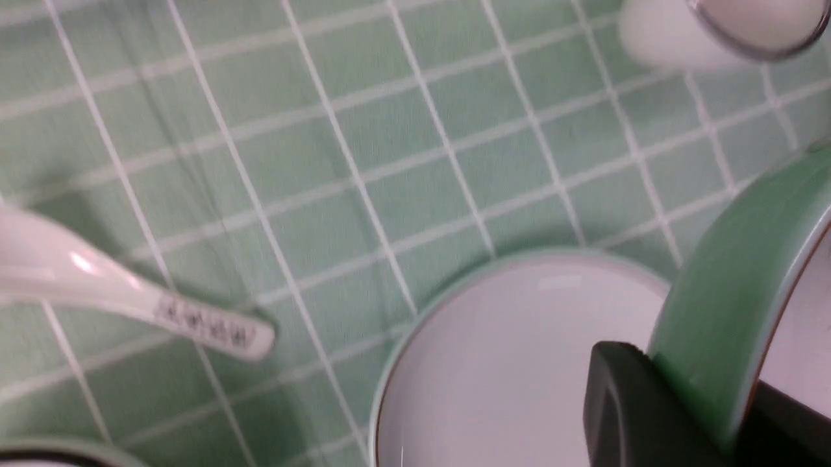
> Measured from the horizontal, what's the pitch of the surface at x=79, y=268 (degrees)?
19
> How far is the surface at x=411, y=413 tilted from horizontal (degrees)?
11
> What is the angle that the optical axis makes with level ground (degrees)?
75
